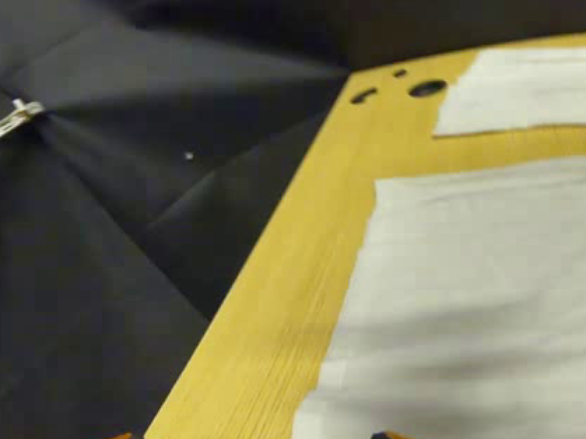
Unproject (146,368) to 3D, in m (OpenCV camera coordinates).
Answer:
(-0.286, 0.332, 0.801)

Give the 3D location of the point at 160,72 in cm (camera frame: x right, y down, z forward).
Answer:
(-21.5, -28.1, 68.3)

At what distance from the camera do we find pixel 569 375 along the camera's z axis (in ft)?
0.651

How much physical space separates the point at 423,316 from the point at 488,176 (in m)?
0.179

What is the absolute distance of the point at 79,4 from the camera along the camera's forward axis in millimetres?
604

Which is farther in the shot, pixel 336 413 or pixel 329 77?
pixel 329 77

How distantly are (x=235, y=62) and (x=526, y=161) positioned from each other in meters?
0.505

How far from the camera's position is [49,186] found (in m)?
0.681

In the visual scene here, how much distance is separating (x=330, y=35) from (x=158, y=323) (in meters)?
0.667

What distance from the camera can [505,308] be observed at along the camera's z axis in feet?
0.849

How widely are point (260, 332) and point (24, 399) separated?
60.8 centimetres

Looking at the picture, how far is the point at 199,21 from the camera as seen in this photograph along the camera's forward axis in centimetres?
65.4

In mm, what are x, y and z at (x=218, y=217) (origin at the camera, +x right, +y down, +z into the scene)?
(-135, -5, 809)

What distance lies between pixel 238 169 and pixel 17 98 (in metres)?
0.419

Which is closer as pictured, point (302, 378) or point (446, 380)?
point (446, 380)

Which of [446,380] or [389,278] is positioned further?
[389,278]

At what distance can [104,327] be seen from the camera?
0.747 metres

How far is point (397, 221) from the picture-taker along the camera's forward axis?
1.257ft

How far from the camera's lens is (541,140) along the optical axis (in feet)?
1.309

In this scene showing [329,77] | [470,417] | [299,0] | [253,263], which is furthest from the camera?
[329,77]

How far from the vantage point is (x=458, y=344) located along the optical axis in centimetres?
25.2

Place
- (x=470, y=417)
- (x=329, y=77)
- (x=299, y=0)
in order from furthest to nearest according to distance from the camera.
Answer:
1. (x=329, y=77)
2. (x=299, y=0)
3. (x=470, y=417)

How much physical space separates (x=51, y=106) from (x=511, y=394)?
2.490 ft
